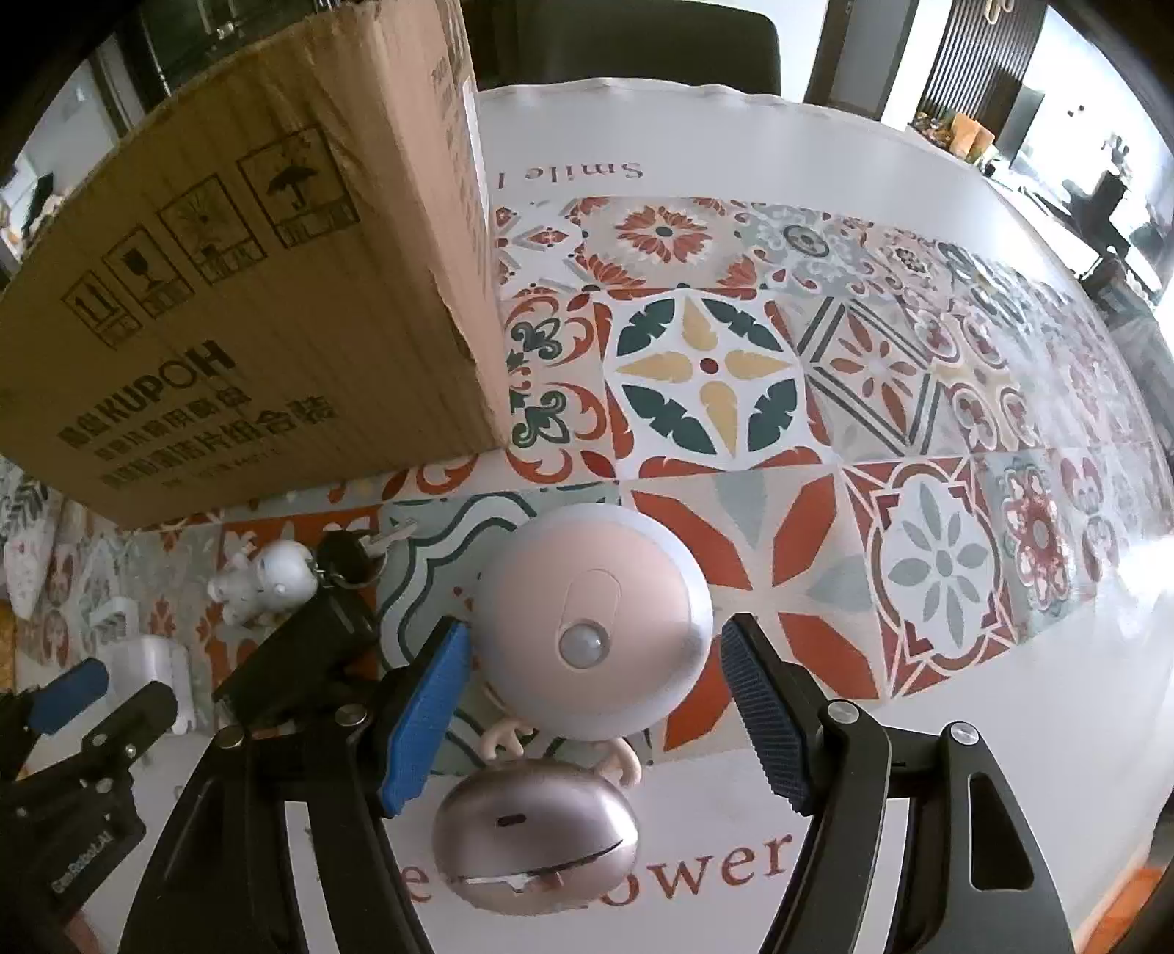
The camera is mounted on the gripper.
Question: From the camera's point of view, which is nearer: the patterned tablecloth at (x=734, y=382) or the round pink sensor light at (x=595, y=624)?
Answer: Going with the round pink sensor light.

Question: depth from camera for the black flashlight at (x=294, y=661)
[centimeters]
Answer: That's 11.4 centimeters.

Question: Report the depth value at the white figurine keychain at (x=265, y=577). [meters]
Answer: Close to 0.124 meters.

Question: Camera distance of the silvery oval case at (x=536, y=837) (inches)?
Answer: About 3.8 inches.

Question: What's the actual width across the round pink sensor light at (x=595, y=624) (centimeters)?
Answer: About 6.6 centimeters, judging by the image.

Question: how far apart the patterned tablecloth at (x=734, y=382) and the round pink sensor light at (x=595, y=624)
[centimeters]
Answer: 12.0 centimeters

